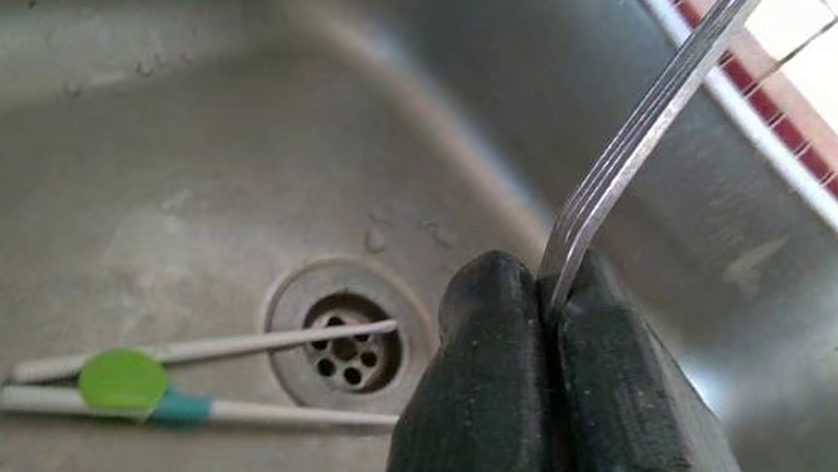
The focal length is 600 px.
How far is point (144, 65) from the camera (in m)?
0.28
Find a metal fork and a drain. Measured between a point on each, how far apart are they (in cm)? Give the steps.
Metal fork: pixel (586, 211), depth: about 8.3 cm
Drain: pixel (371, 372), depth: about 28.7 cm
Difference in the image plane: about 9.5 cm
Depth difference = 28.7 - 8.3 = 20.4 cm
Distance = sqrt(difference in the image plane^2 + depth difference^2) = sqrt(9.5^2 + 20.4^2) = 22.5 cm
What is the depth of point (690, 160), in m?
0.31
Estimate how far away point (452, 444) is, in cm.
5.7
